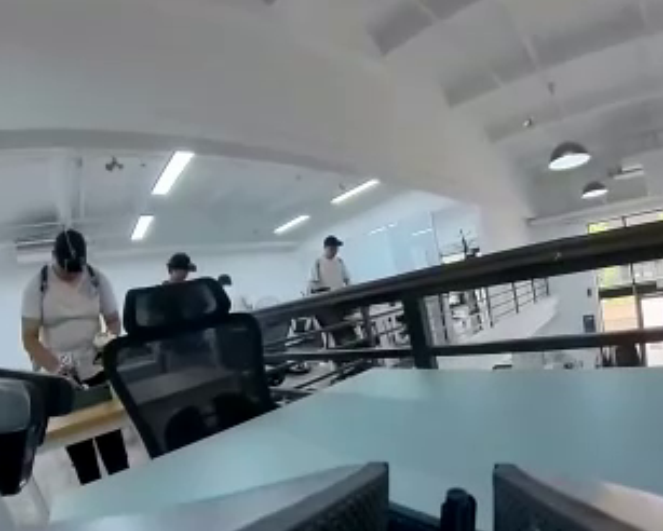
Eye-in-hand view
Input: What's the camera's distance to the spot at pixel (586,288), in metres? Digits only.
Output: 6.34
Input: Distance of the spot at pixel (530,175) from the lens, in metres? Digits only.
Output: 6.03
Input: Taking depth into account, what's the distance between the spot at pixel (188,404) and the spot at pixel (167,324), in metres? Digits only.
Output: 0.27
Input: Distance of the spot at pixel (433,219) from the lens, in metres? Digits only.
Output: 5.48
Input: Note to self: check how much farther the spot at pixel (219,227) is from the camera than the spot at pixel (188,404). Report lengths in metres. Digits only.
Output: 5.29
